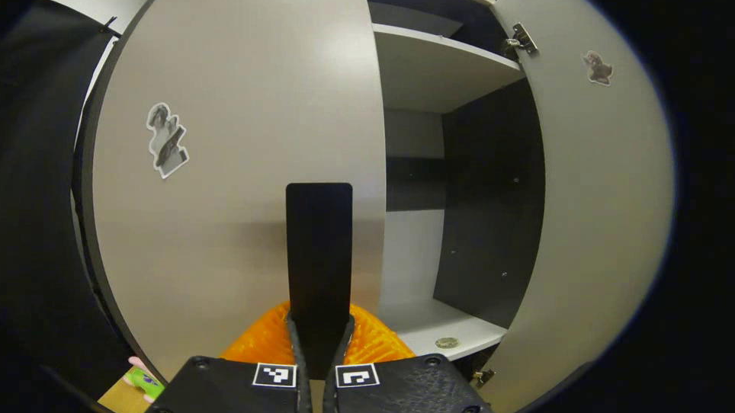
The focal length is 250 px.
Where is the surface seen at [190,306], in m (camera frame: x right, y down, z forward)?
(-0.140, 0.099, 0.147)

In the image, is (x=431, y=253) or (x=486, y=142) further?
(x=431, y=253)

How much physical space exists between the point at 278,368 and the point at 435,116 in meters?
0.553

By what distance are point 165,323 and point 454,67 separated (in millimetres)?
466

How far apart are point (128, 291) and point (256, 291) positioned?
132 millimetres

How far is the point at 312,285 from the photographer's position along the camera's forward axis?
0.111 meters

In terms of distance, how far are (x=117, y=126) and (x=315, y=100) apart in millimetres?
178

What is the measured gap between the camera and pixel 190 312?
0.147 m

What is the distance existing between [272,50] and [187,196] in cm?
14.9

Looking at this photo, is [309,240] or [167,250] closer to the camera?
[309,240]

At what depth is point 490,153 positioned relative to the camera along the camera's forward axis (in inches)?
14.17

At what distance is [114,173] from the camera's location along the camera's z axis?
0.116 meters

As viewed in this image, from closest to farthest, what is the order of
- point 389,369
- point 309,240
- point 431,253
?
point 389,369 → point 309,240 → point 431,253

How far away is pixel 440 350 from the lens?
284 millimetres

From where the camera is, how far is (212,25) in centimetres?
12.8

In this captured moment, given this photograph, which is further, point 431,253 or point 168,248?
point 431,253

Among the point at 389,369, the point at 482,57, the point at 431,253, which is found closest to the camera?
the point at 389,369

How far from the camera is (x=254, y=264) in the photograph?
16.0 centimetres

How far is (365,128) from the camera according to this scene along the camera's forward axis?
0.174 meters

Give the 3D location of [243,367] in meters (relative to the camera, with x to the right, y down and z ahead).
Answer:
(-0.038, 0.065, 0.059)

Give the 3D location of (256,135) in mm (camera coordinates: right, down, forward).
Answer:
(-77, -57, 152)

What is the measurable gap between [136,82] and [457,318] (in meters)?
0.590

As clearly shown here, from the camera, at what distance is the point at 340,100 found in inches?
6.57
